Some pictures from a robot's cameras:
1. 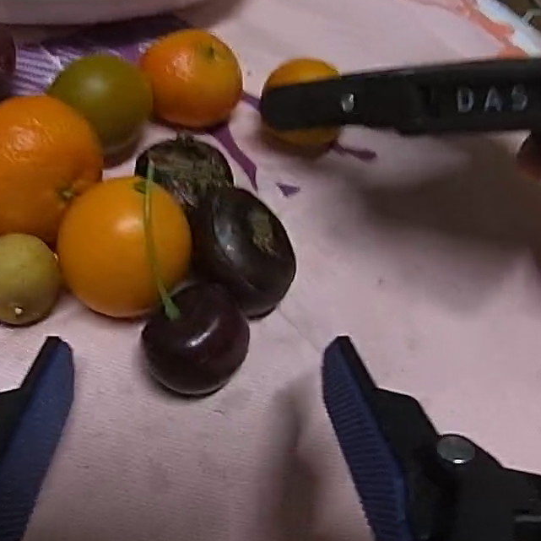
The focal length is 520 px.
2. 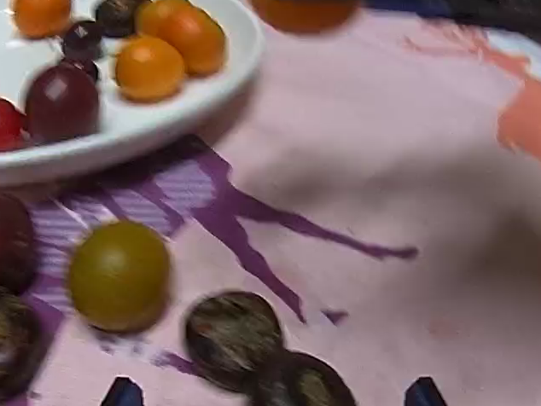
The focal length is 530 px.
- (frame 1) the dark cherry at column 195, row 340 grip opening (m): 0.029
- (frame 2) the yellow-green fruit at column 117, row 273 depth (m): 0.167
